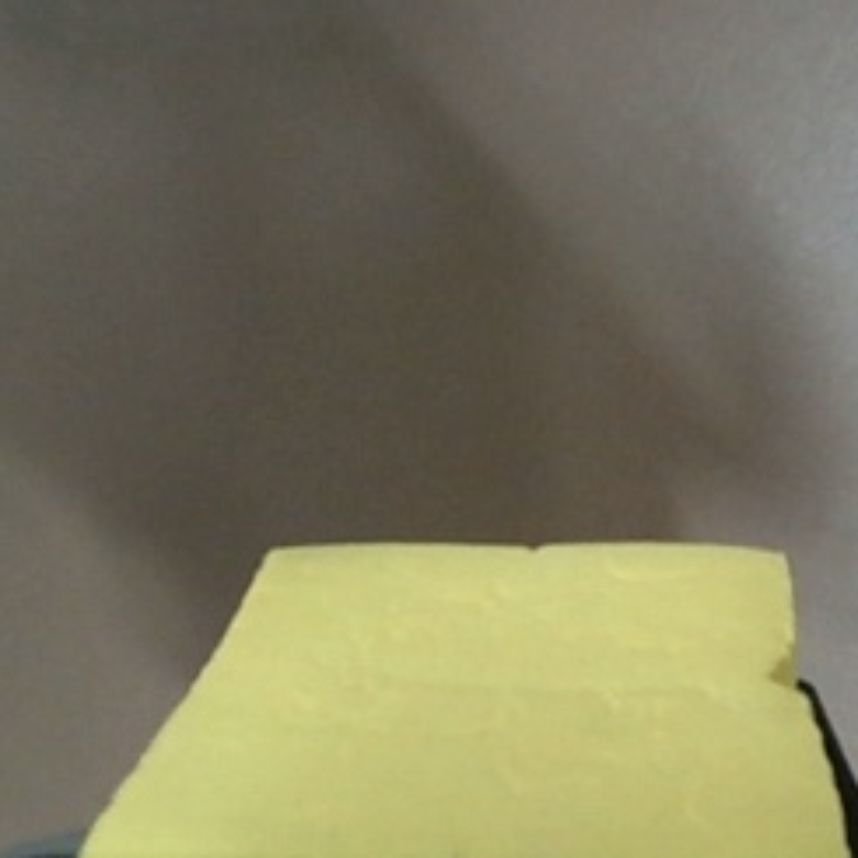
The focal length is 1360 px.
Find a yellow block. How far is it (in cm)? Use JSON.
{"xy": [481, 814], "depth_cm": 11.4}
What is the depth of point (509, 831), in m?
0.111
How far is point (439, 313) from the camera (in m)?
0.187
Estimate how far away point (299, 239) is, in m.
0.186
